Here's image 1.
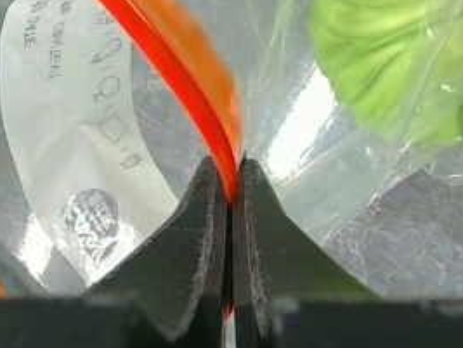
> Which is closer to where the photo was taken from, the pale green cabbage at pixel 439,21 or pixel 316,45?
The pale green cabbage at pixel 439,21
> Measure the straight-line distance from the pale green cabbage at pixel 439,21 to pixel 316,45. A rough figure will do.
~5 cm
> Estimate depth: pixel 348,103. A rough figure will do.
~26 cm
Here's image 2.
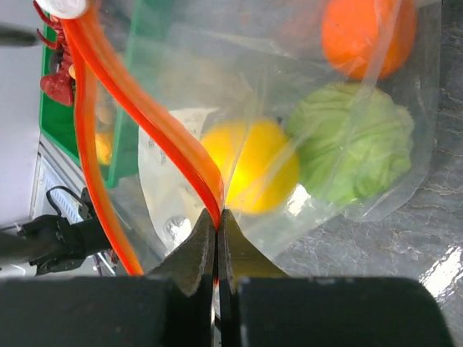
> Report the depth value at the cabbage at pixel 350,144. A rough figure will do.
~24 cm
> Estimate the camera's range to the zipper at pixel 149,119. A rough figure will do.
~12 cm
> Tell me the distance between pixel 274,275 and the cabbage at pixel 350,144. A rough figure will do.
~18 cm
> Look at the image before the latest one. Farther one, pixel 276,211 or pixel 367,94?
Pixel 367,94
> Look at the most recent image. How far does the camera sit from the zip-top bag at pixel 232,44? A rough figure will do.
~35 cm
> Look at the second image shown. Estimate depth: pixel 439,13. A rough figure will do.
~26 cm
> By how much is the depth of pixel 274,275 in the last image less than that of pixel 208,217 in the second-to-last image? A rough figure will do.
3 cm
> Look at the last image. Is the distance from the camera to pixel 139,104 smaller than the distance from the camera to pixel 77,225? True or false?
True
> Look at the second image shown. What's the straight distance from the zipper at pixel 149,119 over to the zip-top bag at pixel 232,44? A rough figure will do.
~26 cm
